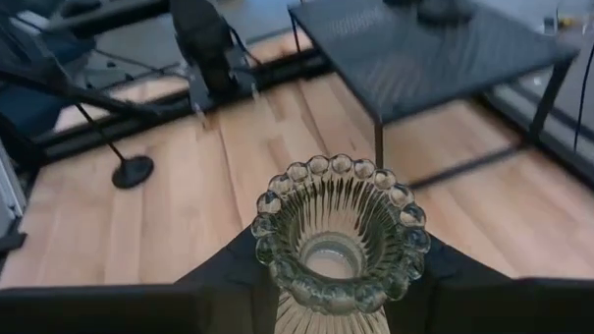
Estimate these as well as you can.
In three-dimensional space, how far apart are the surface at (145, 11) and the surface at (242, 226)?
I get 83.7 cm.

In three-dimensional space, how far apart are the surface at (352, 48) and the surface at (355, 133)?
I get 13.6 cm.

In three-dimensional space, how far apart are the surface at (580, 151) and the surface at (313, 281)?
I get 45.6 cm.

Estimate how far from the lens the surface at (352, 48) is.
Roughly 38.9 cm.

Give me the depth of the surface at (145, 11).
Roughly 93.0 cm.

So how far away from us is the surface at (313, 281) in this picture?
It's 7.0 cm away.

